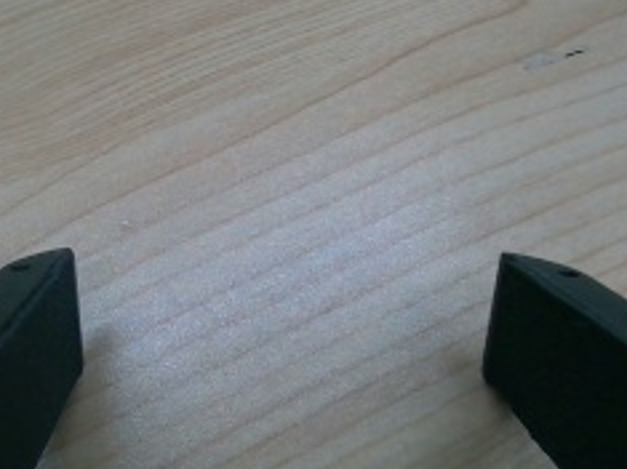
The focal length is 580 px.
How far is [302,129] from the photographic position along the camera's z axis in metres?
0.134

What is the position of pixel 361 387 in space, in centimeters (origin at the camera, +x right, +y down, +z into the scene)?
(0.8, 2.7, 10.5)

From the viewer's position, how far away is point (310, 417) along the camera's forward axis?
10.1cm

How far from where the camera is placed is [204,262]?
0.113 metres

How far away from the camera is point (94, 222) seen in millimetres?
115

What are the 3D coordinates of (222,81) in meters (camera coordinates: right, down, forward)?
(-0.022, -0.037, 0.139)

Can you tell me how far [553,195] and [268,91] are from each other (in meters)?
0.067

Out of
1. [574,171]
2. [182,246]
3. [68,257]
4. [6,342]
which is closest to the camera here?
[6,342]

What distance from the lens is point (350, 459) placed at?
0.322ft

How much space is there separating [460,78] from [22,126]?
0.342 ft

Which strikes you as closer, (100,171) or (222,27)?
(100,171)

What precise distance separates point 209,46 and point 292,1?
0.028m

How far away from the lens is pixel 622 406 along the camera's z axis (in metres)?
0.068

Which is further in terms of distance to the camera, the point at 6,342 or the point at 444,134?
the point at 444,134

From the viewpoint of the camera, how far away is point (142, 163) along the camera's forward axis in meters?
0.124

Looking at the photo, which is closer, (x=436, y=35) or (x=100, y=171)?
(x=100, y=171)

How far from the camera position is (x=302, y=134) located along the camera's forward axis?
133 millimetres

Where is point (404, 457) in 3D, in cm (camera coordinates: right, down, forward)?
(1.5, 3.8, 10.0)

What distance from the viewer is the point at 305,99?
139mm

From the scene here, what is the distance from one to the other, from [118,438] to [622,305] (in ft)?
0.253

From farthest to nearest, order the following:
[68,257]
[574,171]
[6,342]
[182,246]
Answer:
[574,171], [182,246], [68,257], [6,342]

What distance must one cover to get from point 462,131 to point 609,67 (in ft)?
0.148

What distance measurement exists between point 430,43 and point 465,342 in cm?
7.9
